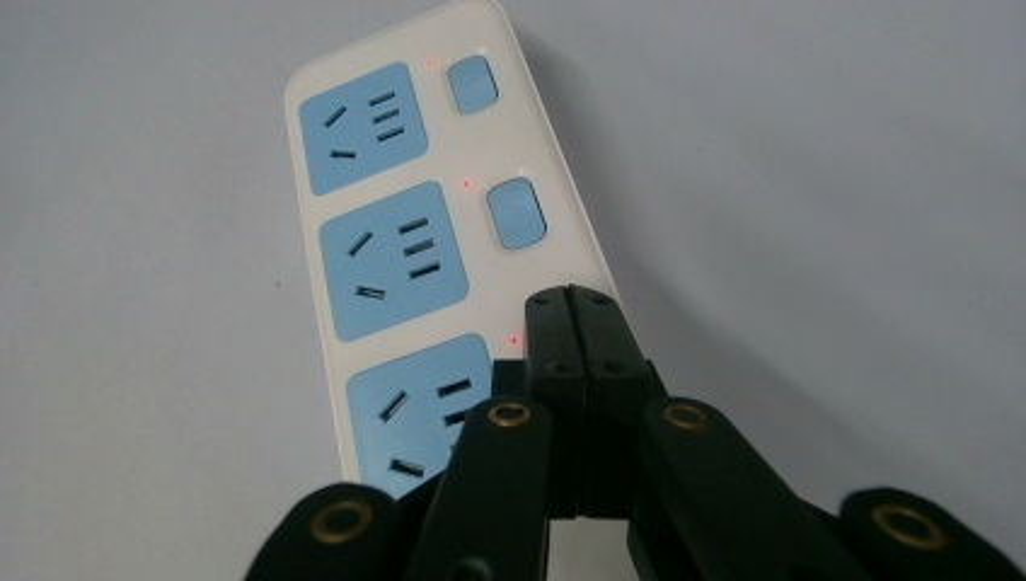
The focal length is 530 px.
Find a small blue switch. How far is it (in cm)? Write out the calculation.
Pixel: (514, 209)
Opposite edges: (494, 221), (537, 206)
Span in the image = √((537 − 494)² + (221 − 206)²) = 46 px
True span ≈ 1.1 cm
Distance = focal length × true span / span in the image = 530 × 1.1 / 46 = 12.7 cm
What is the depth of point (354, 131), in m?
0.143
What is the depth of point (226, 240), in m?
0.179
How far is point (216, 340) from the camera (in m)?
0.167
